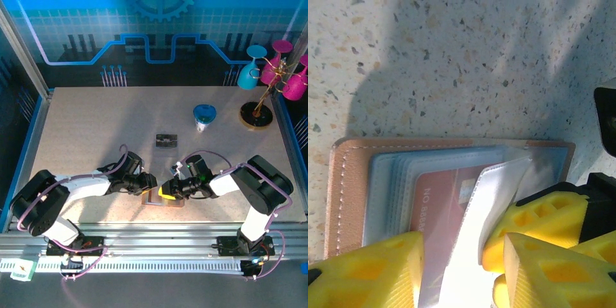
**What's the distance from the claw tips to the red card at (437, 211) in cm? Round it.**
2cm

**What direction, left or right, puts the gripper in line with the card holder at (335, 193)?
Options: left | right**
left

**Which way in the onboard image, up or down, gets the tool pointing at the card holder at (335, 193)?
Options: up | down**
up

